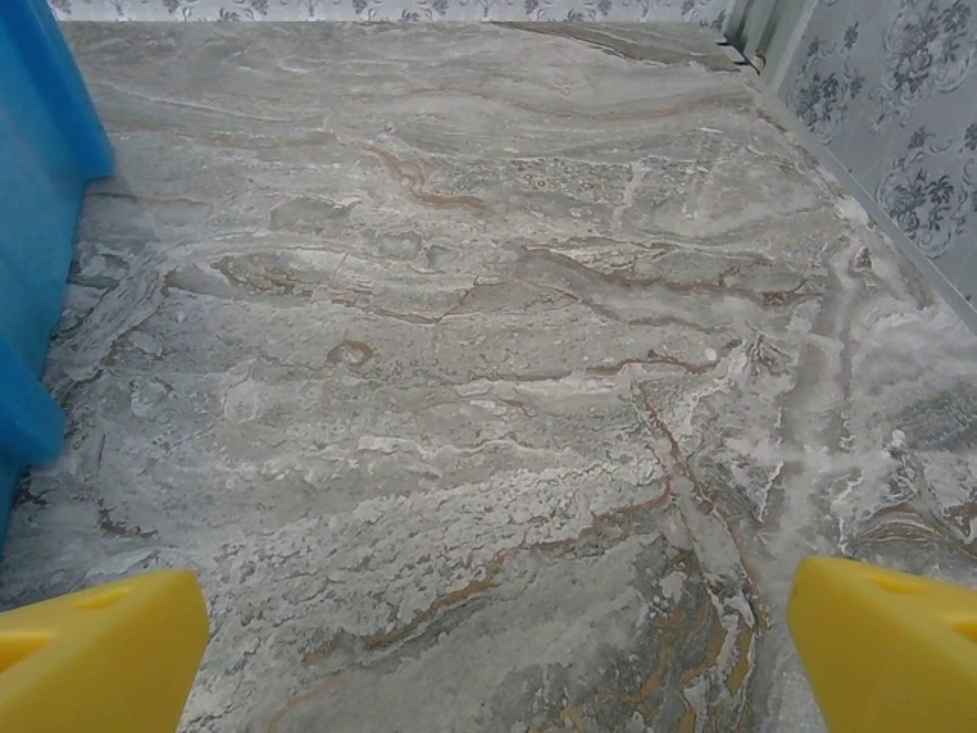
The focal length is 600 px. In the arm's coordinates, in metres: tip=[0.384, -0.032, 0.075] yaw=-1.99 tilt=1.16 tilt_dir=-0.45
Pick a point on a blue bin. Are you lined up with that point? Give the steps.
Blue bin: pixel (55, 148)
Where the gripper would land, going straight down: (480, 687)
Gap right in the picture ≈ -0.155 m
Gap up in the picture ≈ 0.169 m
Picture right, in the arm's axes = (cos(yaw), sin(yaw)) = (cos(-1.99), sin(-1.99)) = (-0.407, -0.913)
Picture up, in the arm's axes = (-sin(yaw), cos(yaw)) = (0.913, -0.407)
Move = gap right * picture right + gap up * picture up = -0.155 * (-0.407, -0.913) + 0.169 * (0.913, -0.407) = (0.217, 0.073) m
New position = tip + move = (0.384, -0.032) + (0.217, 0.073) = (0.601, 0.041) m
Length of the move = sqrt(0.217^2 + 0.073^2) = 0.229 m
Lined up (within 0.02 m)? 0.229 >= 0.02, so no
